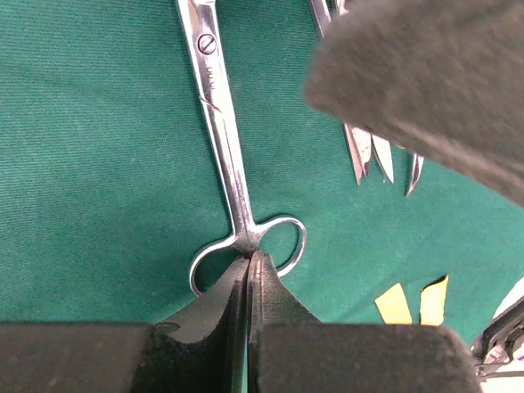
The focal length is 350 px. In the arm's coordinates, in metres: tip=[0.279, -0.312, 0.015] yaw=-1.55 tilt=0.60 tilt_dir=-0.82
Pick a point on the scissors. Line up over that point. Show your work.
Scissors: pixel (197, 13)
Where the gripper would land: (249, 260)
Error right in the picture ≈ -0.016 m
Error up in the picture ≈ 0.091 m
Picture right, in the arm's axes = (cos(yaw), sin(yaw)) = (cos(-1.55), sin(-1.55)) = (0.021, -1.000)
Picture up, in the arm's axes = (-sin(yaw), cos(yaw)) = (1.000, 0.021)
Move = error right × picture right + error up × picture up = -0.016 × (0.021, -1.000) + 0.091 × (1.000, 0.021) = (0.091, 0.018) m
New position = tip + move = (0.279, -0.312) + (0.091, 0.018) = (0.370, -0.294) m
Length of the move = √(0.091² + 0.018²) = 0.093 m
Lined up before the move (within 0.02 m)? 0.093 ≥ 0.02, so no
